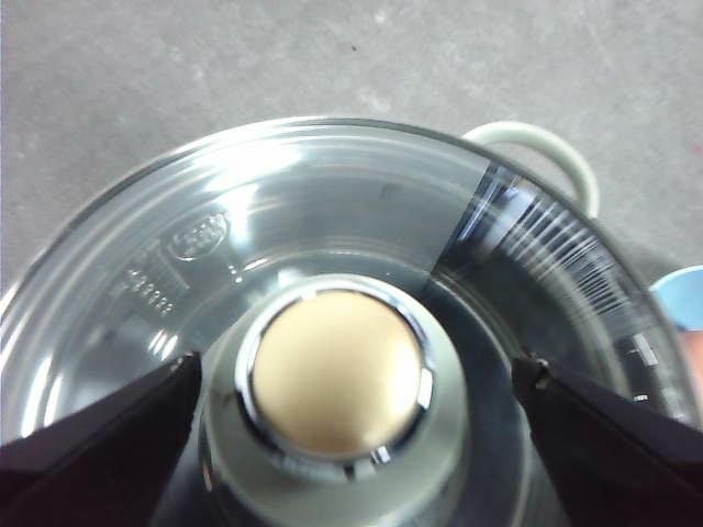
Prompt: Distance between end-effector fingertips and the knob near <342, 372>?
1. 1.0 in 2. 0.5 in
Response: 2

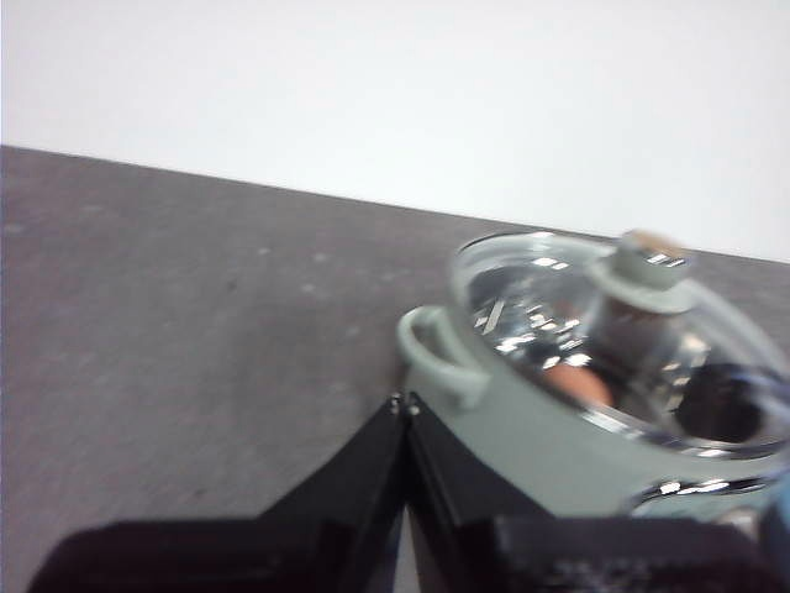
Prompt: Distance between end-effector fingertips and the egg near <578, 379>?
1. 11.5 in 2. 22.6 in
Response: 1

